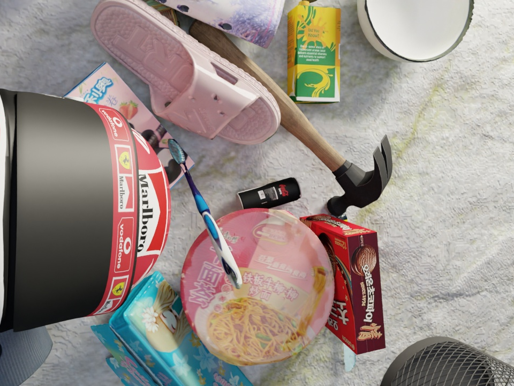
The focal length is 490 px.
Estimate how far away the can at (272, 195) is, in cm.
63.6
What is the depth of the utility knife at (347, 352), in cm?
68.6
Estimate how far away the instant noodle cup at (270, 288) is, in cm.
60.1
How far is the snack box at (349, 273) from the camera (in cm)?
60.7
